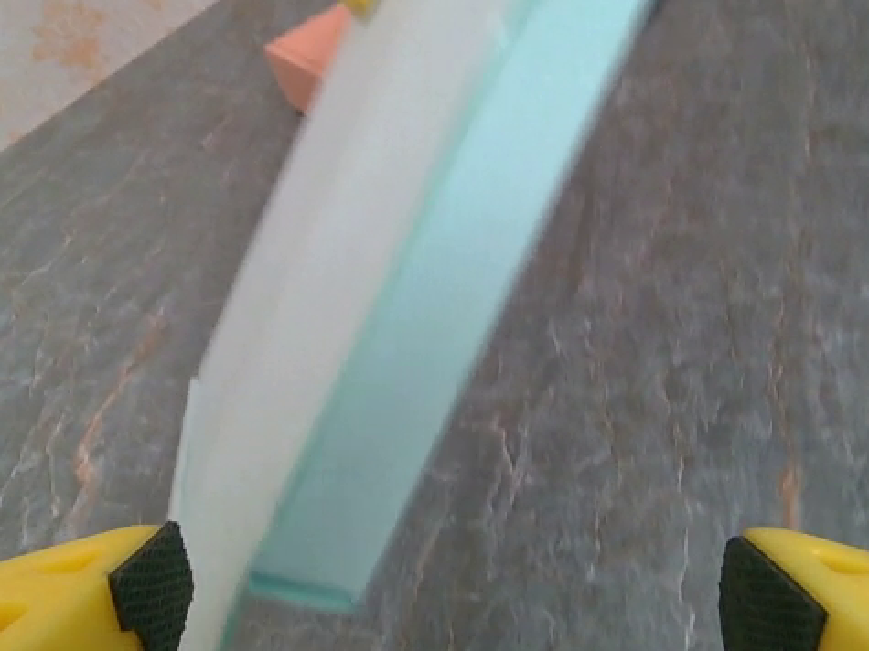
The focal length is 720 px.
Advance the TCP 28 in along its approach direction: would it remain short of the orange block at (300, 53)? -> nope
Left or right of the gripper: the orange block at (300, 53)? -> left
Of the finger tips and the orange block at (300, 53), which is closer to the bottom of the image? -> the finger tips
